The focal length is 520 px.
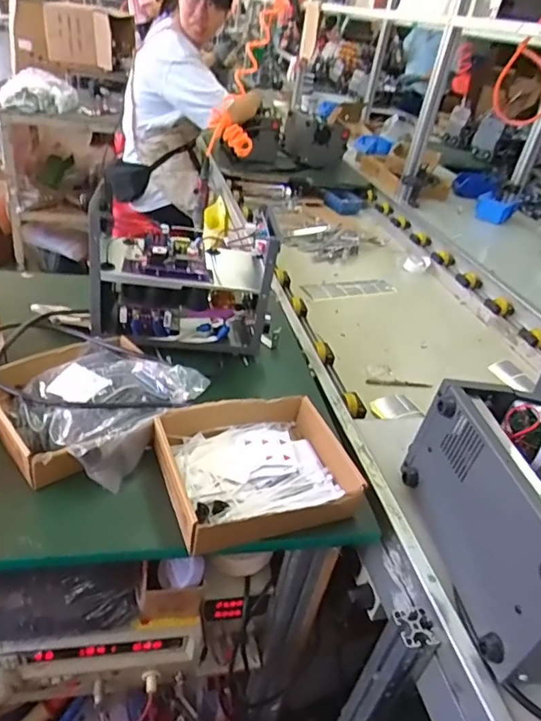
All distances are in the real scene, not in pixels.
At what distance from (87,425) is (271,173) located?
1.71 meters

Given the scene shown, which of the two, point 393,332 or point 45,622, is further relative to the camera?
point 393,332

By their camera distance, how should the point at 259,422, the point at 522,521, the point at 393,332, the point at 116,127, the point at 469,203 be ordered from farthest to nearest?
the point at 116,127
the point at 469,203
the point at 393,332
the point at 259,422
the point at 522,521

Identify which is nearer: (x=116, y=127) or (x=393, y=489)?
(x=393, y=489)

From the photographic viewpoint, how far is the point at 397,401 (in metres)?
1.02

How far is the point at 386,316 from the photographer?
1.34 metres

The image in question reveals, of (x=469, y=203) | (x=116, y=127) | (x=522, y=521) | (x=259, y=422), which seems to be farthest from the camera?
(x=116, y=127)

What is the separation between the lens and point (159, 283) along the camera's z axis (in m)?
0.79

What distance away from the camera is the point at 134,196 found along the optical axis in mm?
2067

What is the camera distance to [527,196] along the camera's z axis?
2.50 m

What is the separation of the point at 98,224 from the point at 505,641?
69.3 centimetres

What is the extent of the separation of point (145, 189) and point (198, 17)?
61.8cm

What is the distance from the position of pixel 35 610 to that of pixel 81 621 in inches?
2.43

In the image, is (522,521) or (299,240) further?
(299,240)

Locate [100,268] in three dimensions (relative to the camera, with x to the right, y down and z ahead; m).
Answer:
(-0.255, -0.138, 0.772)

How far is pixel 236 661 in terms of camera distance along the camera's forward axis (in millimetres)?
783

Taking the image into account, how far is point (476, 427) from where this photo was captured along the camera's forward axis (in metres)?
0.56

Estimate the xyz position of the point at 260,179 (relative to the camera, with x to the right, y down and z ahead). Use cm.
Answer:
(-4.1, -74.0, 211.6)

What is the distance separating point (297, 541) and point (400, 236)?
4.708 ft

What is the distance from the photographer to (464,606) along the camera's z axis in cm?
55.1

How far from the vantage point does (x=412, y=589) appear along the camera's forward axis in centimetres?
59.2

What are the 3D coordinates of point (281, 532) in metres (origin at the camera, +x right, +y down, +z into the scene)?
(0.012, 0.192, 0.572)

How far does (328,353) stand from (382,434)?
237mm
